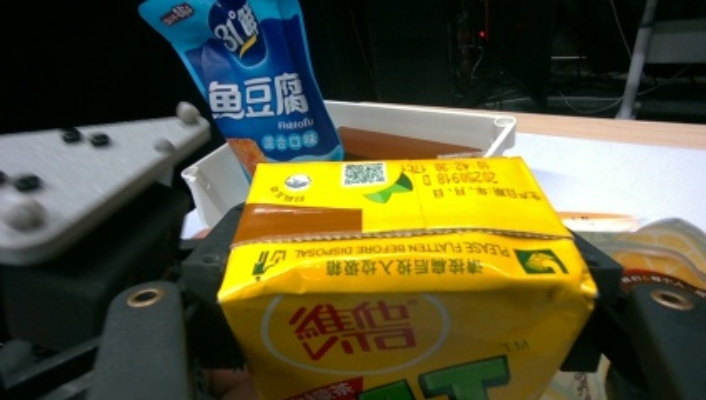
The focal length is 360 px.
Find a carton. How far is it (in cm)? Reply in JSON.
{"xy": [408, 292], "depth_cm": 6.1}
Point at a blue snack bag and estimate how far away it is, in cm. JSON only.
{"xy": [237, 39], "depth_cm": 32.8}
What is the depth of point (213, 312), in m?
0.073
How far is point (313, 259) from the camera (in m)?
0.064
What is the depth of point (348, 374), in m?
0.074
